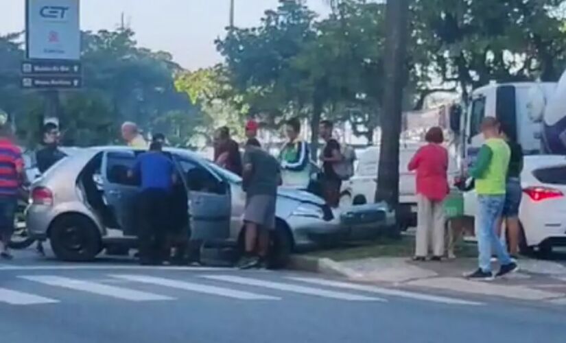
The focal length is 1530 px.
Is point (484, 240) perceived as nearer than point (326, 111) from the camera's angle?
Yes

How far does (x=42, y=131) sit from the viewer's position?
24688 mm

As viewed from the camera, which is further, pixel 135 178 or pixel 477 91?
pixel 477 91

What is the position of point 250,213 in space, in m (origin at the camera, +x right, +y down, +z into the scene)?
(-0.40, 0.52, 18.78)

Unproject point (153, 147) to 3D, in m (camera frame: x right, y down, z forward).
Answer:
(-1.64, -0.31, 19.34)

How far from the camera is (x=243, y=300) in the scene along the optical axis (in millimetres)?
14617

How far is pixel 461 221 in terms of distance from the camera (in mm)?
19438

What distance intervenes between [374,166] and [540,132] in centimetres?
638

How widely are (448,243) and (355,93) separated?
27.4 meters

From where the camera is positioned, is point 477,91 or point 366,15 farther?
point 366,15

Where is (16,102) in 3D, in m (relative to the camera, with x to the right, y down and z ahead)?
(-9.14, -2.36, 52.50)

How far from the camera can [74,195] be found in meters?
19.6

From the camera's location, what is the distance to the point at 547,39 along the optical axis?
42.4 m

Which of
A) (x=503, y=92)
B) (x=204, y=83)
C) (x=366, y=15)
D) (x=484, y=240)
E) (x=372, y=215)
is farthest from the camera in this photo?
(x=204, y=83)

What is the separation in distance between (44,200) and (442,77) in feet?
89.6

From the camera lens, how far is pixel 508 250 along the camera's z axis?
1920 cm

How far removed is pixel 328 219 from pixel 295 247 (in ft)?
2.02

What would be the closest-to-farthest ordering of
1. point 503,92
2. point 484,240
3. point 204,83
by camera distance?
point 484,240 < point 503,92 < point 204,83

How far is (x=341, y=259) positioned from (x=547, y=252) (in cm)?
314

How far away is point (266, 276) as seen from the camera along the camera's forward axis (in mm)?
17984

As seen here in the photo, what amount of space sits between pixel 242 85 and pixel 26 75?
58.2 ft

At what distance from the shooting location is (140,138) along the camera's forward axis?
21781mm

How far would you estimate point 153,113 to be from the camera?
200 ft
